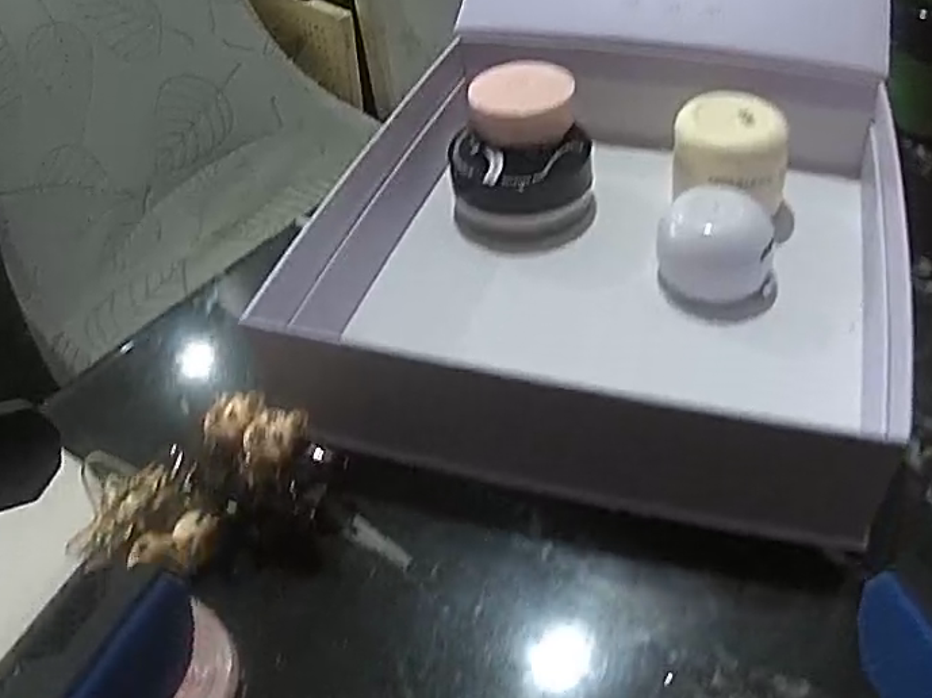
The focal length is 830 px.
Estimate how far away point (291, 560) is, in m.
0.278
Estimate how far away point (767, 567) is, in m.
0.264
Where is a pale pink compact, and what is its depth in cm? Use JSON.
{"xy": [528, 99], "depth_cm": 37.2}
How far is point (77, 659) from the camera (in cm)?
8.2
